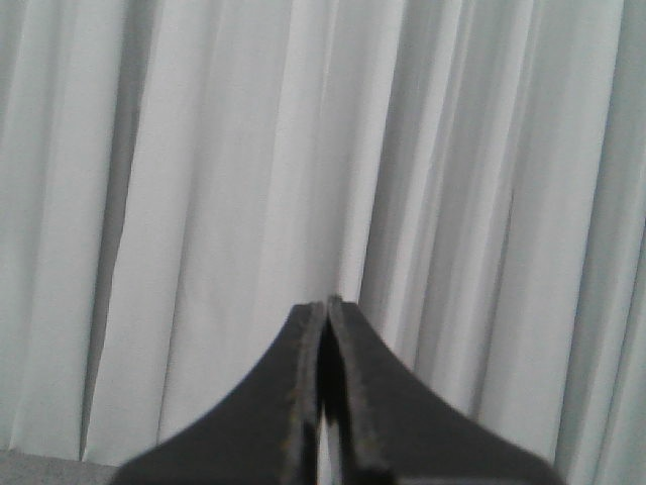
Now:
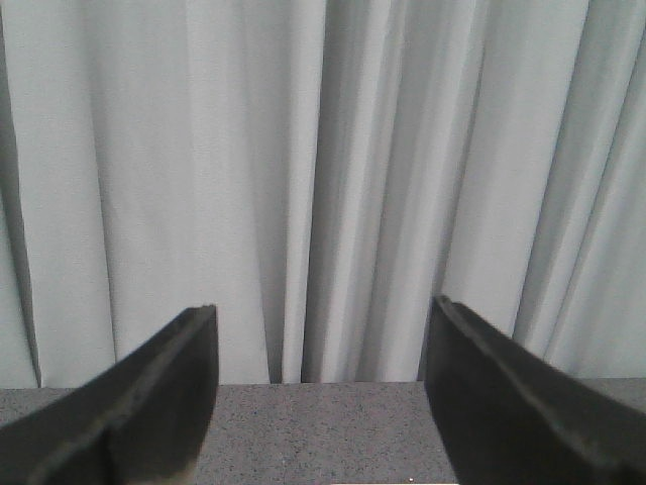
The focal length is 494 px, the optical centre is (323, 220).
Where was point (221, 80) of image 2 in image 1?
[294, 193]
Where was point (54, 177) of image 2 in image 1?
[147, 257]
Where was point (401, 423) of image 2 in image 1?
out of view
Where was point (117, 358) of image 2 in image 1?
[156, 443]
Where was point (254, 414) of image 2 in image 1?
out of view
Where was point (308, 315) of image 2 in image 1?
hidden
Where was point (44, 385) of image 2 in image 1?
[86, 458]
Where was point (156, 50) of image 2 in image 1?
[247, 168]
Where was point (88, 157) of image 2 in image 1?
[177, 244]
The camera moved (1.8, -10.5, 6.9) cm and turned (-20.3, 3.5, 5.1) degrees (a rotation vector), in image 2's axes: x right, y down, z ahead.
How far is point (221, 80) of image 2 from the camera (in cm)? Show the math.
Same point in image 1: (294, 193)
Lens distortion: small
Without the rotation = (294, 193) rotated by (20.3, -3.5, -5.1) degrees = (249, 10)
Disparity in y = 10 − 80 = -70 px
Pixels from centre = 10 − 220 = -210 px
Depth = (focal length × move down − pixels from centre × move ahead) / disparity = (494 × (-10.5) − (-210) × 6.9) / (-70) = (-5187 − (-1449)) / (-70) = -3738 / (-70) = 53.4 cm
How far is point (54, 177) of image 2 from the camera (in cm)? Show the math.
Same point in image 1: (147, 257)
Lens distortion: small
Without the rotation = (147, 257) rotated by (20.3, -3.5, -5.1) degrees = (102, 95)
Disparity in y = 95 − 177 = -82 px
Pixels from centre = 95 − 220 = -125 px
Depth = (focal length × move down − pixels from centre × move ahead) / disparity = (494 × (-10.5) − (-125) × 6.9) / (-82) = (-5187 − (-862.5)) / (-82) = -4324.5 / (-82) = 52.7 cm
